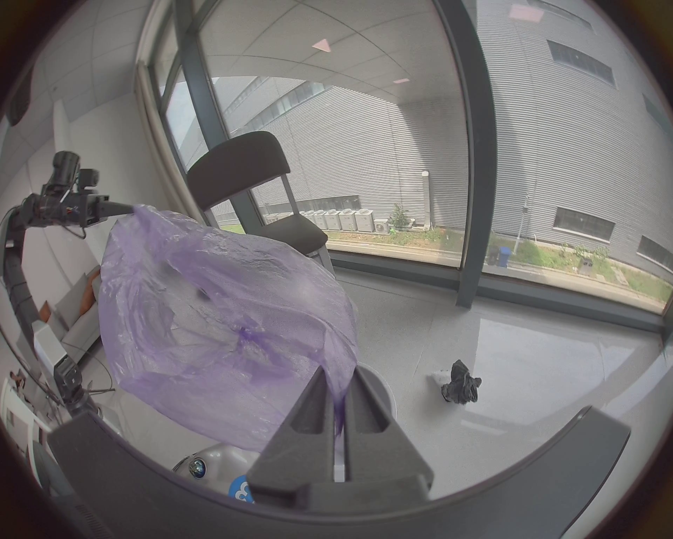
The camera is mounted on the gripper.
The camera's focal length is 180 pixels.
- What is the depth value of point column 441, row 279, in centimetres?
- ~72.3 centimetres
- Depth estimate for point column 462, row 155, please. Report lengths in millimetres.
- ~472 millimetres
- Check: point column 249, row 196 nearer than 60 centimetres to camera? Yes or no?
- no
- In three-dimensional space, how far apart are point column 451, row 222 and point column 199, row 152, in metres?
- ~2.193 metres
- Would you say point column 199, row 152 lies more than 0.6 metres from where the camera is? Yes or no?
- yes
